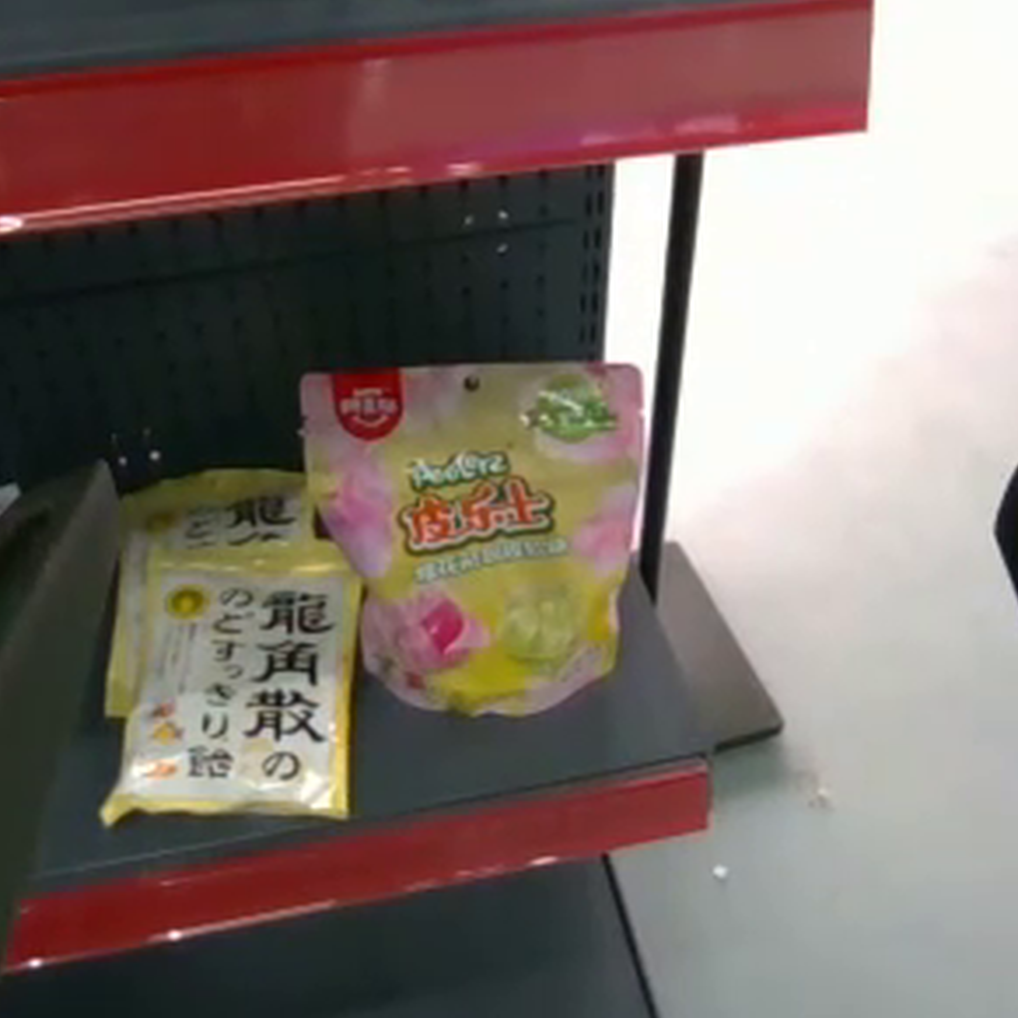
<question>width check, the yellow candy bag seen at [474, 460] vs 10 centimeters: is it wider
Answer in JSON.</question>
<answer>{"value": true}</answer>
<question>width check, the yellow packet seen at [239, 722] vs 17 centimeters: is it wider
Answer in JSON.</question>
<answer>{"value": false}</answer>
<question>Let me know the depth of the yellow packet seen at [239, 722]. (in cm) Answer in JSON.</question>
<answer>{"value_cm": 63.9}</answer>
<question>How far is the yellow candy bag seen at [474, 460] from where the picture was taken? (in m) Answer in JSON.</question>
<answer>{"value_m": 0.583}</answer>
